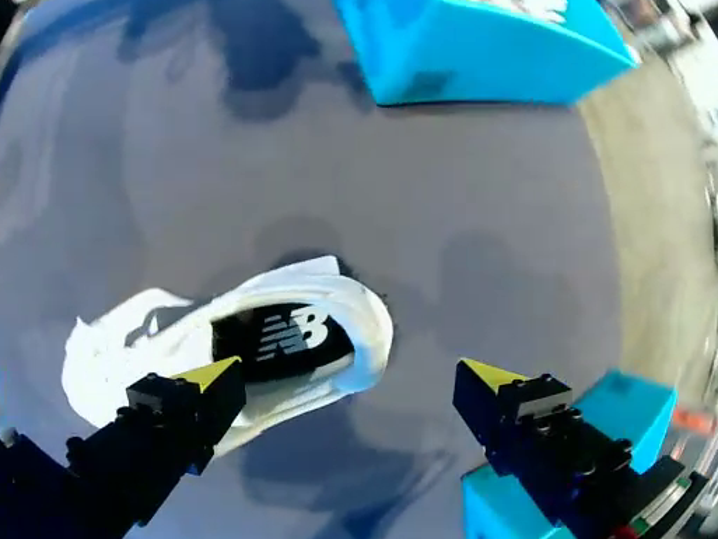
Taking depth into account, point (251, 181) and the shoe at (235, 345) are 13.1 cm apart.
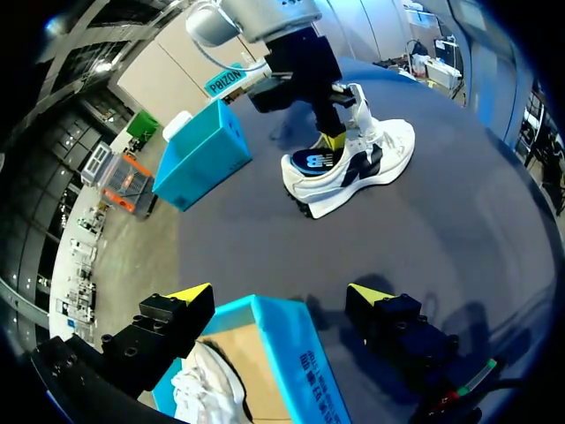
Taking depth into account, point (339, 143) and point (355, 234) are 15.1 cm apart.
